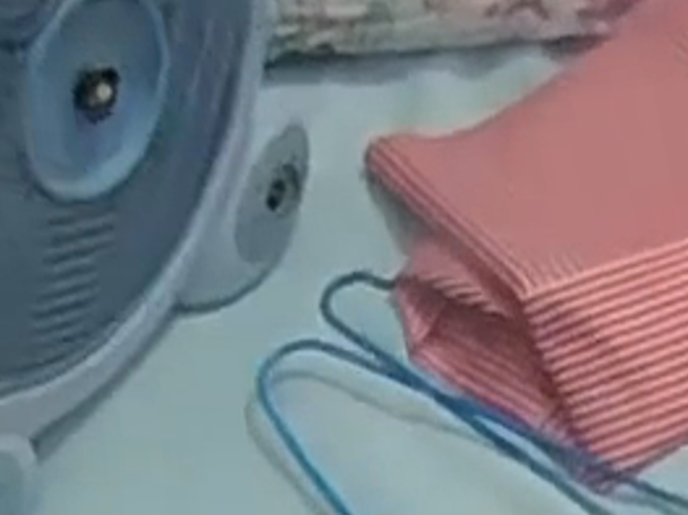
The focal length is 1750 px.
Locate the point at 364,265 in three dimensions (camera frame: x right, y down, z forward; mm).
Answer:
(11, 4, 905)

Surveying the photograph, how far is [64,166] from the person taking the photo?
73.2cm

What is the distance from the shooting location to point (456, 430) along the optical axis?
2.689 ft

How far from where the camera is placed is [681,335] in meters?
0.821

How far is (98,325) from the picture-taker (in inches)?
31.48

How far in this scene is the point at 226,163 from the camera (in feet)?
2.846

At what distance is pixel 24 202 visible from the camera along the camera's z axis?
0.723 metres

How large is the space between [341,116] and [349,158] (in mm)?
30

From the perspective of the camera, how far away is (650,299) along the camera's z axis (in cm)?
82.0

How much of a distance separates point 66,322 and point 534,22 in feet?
1.177

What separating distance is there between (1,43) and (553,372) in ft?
0.978

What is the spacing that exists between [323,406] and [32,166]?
0.632 ft

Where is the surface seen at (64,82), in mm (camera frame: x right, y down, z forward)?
(-112, -70, 709)

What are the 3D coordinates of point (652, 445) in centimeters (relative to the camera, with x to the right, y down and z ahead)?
(14.3, 8.7, 80.8)

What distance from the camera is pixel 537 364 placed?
0.815m

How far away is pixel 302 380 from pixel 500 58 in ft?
0.871

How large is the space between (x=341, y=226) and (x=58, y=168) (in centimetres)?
22.1

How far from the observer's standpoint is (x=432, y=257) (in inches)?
34.02
